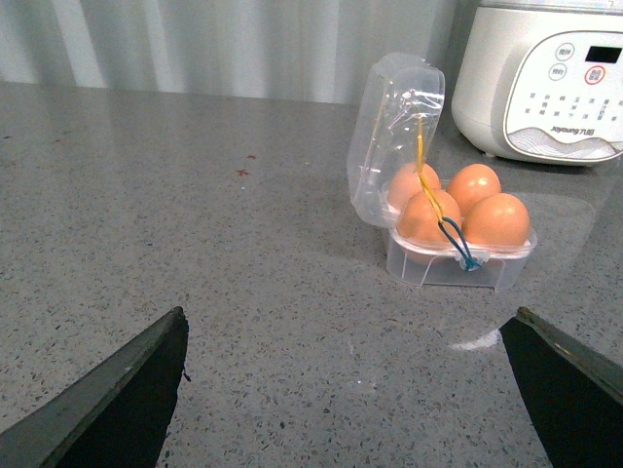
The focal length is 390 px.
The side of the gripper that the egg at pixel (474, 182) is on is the right.
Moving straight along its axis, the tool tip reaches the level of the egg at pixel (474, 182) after 195 millimeters.
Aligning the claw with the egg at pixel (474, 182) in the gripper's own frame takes 114 millimeters to the right and 39 millimeters down.
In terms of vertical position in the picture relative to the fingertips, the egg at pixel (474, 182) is further up.
